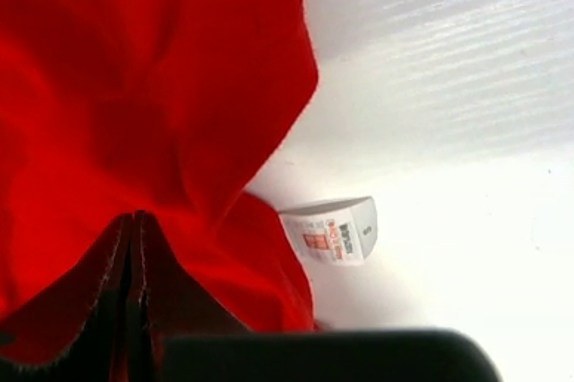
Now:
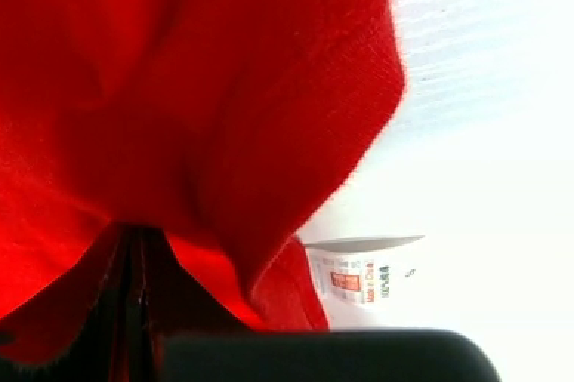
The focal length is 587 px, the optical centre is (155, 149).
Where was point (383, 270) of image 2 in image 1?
[343, 228]
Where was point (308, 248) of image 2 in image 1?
[280, 214]
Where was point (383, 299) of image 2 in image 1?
[349, 255]
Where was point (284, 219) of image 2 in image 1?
[248, 171]
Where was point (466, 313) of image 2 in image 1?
[422, 270]
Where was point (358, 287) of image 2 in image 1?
[327, 246]
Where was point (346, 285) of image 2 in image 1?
[317, 244]
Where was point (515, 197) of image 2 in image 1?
[435, 158]
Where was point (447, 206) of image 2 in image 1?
[384, 168]
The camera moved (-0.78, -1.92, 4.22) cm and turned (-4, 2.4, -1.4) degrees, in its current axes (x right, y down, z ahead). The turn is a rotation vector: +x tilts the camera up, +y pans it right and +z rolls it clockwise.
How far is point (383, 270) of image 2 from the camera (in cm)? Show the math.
Same point in image 1: (343, 228)
Lens distortion: small
Corrected for the turn = (343, 228) rotated by (4, -2.4, 1.4) degrees = (314, 190)
Shift in y = 190 − 270 = -80 px
Pixels from centre = 190 − 149 = 41 px
Depth = (focal length × move down − pixels from centre × move ahead) / shift = (587 × (-1.92) − 41 × 4.22) / (-80) = (-1127.04 − 173.02) / (-80) = -1300.06 / (-80) = 16.3 cm
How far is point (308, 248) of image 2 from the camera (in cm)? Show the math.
Same point in image 1: (280, 214)
Lens distortion: small
Corrected for the turn = (280, 214) rotated by (4, -2.4, 1.4) degrees = (253, 175)
Shift in y = 175 − 248 = -73 px
Pixels from centre = 175 − 149 = 26 px
Depth = (focal length × move down − pixels from centre × move ahead) / shift = (587 × (-1.92) − 26 × 4.22) / (-73) = (-1127.04 − 109.72) / (-73) = -1236.76 / (-73) = 16.9 cm
